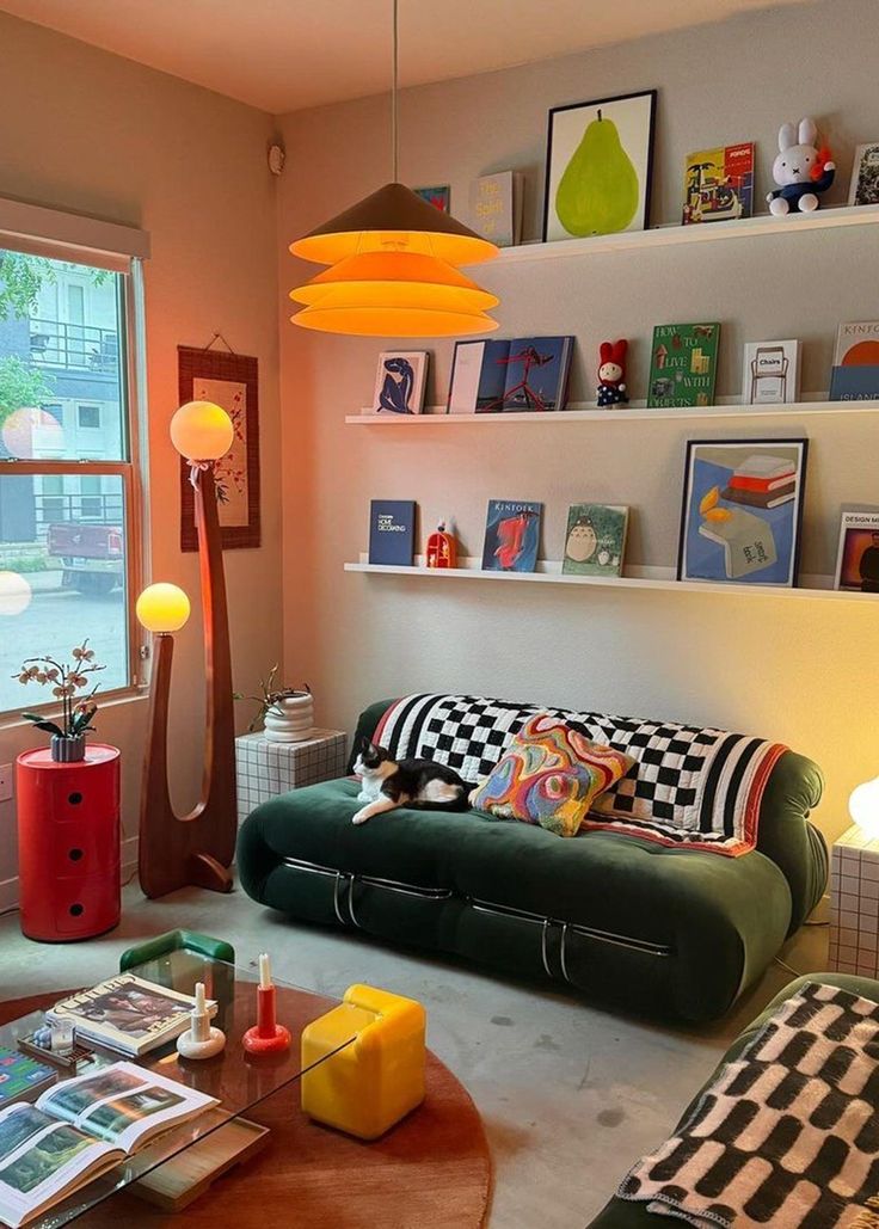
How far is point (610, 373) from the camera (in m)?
3.90
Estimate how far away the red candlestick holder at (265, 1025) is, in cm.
252.5
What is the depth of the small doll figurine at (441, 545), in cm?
433.6
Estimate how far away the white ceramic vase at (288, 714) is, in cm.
437.1
